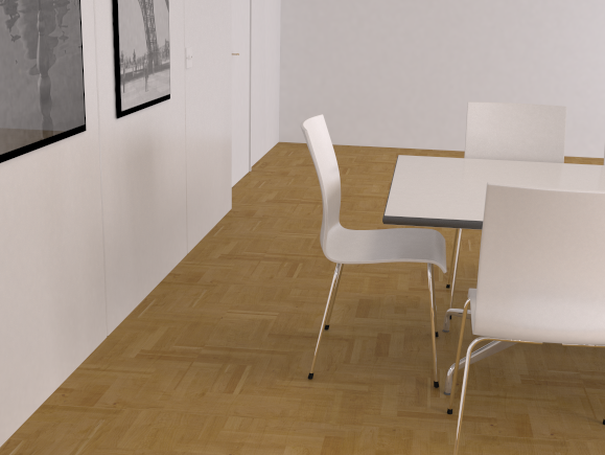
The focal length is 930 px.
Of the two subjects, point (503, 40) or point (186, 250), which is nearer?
point (186, 250)

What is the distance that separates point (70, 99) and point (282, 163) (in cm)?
465

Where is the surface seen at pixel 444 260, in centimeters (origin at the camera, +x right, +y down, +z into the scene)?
(53, 13, 345)

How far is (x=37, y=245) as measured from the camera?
3148mm

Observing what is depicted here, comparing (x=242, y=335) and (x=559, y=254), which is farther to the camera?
(x=242, y=335)

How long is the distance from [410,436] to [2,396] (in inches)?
51.4

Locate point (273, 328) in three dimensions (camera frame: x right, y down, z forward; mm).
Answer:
(-125, 439, 4009)

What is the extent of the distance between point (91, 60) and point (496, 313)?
1858mm

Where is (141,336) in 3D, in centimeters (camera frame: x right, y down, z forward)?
(-67, 45, 390)

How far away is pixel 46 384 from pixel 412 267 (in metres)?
2.28

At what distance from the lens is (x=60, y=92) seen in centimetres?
324

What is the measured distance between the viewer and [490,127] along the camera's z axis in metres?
4.44

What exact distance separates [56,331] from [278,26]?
5.86 m

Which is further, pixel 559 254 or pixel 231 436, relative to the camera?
pixel 231 436

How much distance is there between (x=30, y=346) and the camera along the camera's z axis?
3.13m

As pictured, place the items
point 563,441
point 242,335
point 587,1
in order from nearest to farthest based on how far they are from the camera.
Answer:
point 563,441 < point 242,335 < point 587,1

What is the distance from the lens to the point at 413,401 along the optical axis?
331 centimetres

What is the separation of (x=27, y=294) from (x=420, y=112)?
623 centimetres

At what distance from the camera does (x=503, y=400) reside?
3326 millimetres

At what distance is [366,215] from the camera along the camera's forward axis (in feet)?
20.1

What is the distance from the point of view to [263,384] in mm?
3434

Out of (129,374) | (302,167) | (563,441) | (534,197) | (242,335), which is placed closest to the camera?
(534,197)

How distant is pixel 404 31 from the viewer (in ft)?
28.5
